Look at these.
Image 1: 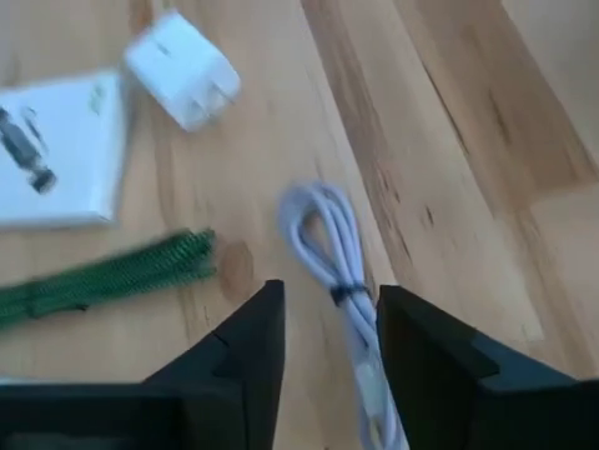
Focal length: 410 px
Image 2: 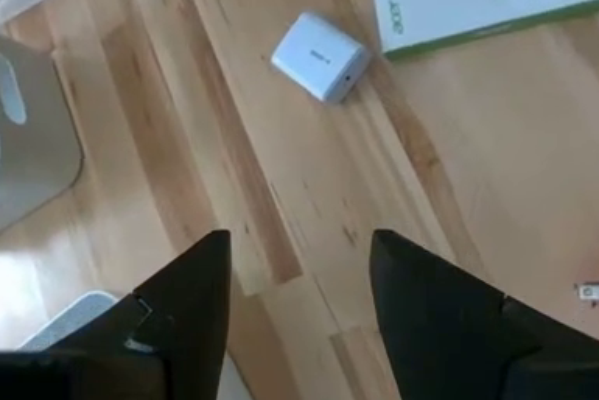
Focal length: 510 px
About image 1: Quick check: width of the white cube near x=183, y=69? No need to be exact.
4 centimetres
